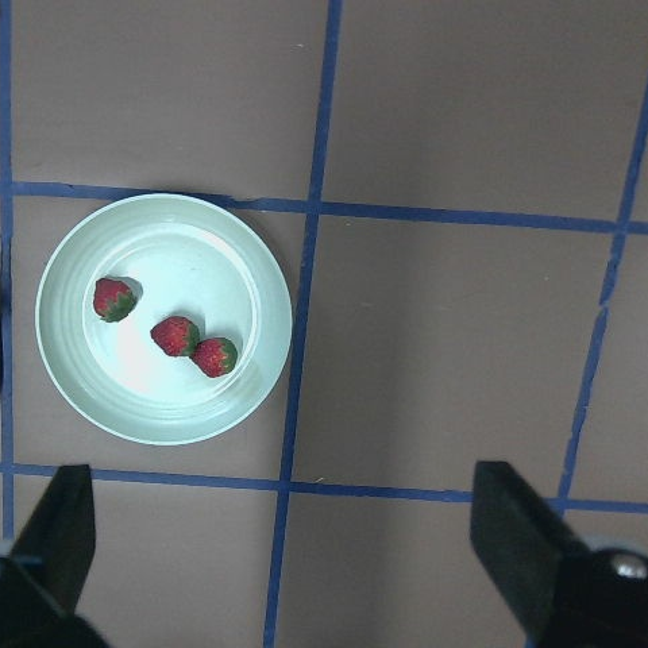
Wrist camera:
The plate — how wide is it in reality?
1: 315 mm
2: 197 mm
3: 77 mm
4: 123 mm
2
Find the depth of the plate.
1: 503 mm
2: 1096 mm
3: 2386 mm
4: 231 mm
1
